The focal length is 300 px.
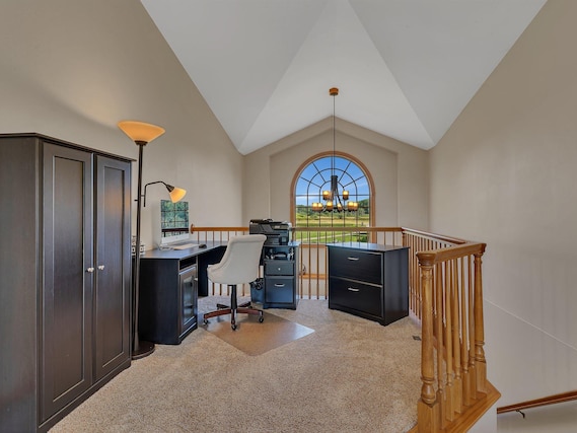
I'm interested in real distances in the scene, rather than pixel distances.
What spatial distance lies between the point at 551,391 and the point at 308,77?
4.54 m

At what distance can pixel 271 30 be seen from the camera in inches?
140

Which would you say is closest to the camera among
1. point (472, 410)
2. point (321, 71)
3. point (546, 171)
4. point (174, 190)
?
point (472, 410)

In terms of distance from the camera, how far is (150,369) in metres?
2.24

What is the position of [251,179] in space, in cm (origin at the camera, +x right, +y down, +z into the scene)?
(-84, -85, 702)

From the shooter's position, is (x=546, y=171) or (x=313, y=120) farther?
(x=313, y=120)

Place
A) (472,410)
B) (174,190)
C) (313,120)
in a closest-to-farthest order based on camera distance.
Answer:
(472,410), (174,190), (313,120)

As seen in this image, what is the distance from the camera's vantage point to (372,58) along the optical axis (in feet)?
13.2

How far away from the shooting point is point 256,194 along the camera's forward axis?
7.01m

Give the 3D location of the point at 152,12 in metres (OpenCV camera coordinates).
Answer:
(-1.46, -2.18, 3.25)

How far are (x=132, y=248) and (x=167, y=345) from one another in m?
0.89

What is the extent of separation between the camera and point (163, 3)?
3.13 meters

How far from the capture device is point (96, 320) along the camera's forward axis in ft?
6.48

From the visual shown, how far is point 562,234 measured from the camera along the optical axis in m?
2.30

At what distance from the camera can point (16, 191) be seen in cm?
155

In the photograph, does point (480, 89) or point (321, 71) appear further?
point (321, 71)

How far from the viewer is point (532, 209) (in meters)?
2.67

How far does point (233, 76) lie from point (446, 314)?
12.6 ft

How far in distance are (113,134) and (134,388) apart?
215cm

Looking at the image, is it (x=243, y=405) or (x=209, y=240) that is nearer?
(x=243, y=405)

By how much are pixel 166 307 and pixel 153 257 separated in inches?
17.9

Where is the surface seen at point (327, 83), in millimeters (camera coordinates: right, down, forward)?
(631, -2178, 4973)

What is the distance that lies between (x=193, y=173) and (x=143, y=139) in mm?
1763
